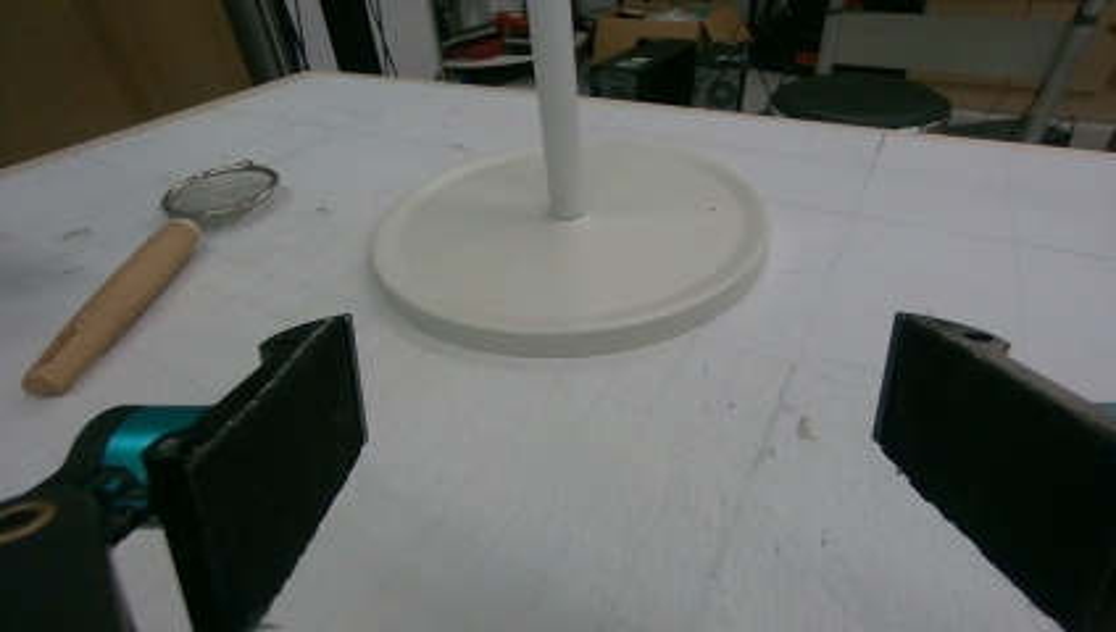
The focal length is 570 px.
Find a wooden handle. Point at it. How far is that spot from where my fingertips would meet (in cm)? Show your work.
Where the fingertips would meet: at (602, 348), depth ≈ 11.2 cm
Wooden handle: at (140, 277), depth ≈ 28.0 cm
Forward = object depth - fingertip depth = 28.0 - 11.2 = 16.8 cm
Right of the fingertips ≈ -21.4 cm
Down from the fingertips ≈ -2.5 cm
Distance = √(forward² + right² + down²) = √(16.8² + (-21.4)² + (-2.5)²) = 27.3 cm
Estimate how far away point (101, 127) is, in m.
1.471
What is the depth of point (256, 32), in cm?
170.1
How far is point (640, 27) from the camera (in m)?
2.533
